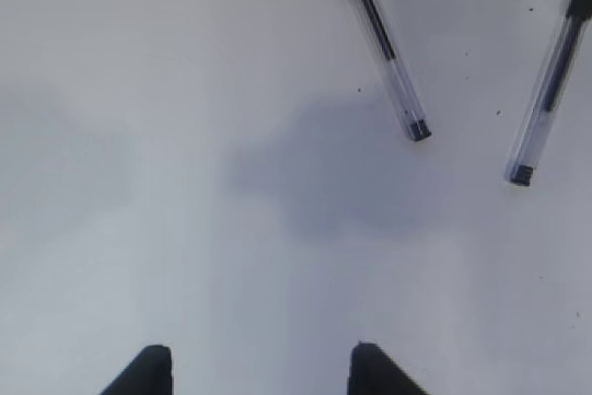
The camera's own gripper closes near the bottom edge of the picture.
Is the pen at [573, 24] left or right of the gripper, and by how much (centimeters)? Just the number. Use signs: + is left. -15.1
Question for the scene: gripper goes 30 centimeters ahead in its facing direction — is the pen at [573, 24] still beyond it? no
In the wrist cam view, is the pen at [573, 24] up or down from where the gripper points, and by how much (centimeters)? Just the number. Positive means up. 7.7
